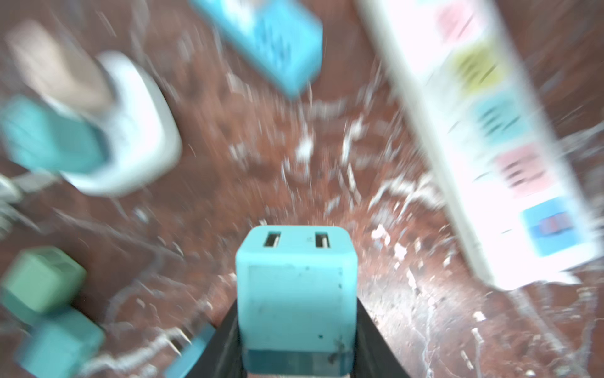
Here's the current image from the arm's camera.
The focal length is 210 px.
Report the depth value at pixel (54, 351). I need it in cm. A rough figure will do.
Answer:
Its depth is about 18 cm.
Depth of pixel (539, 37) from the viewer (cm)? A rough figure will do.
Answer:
Its depth is about 20 cm.
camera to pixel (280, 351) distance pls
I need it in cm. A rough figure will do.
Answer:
7 cm from the camera.
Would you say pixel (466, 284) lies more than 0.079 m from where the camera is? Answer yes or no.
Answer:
yes
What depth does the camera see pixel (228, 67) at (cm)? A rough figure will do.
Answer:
Close to 22 cm.
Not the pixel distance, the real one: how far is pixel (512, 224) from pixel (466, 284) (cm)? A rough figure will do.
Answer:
It comes to 6 cm.
